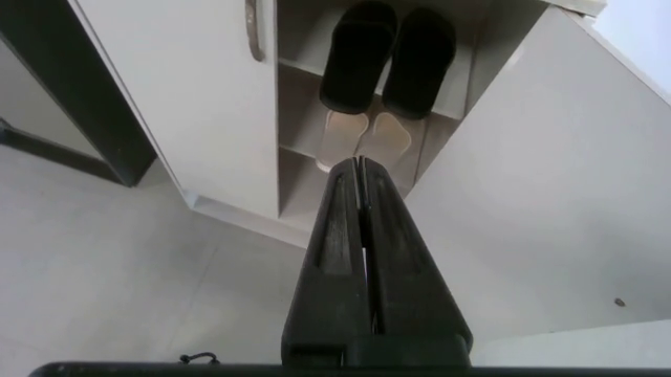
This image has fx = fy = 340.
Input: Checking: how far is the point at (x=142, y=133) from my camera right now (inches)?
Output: 36.5 inches or so.
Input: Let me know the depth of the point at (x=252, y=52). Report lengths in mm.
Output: 450 millimeters.
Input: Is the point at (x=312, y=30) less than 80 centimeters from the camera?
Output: Yes.
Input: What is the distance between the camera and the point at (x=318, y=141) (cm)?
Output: About 63.7 centimeters from the camera.
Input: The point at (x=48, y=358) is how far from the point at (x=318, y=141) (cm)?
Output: Straight line: 76.2 centimeters.
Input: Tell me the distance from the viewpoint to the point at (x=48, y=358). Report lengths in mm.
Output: 745 millimeters from the camera.
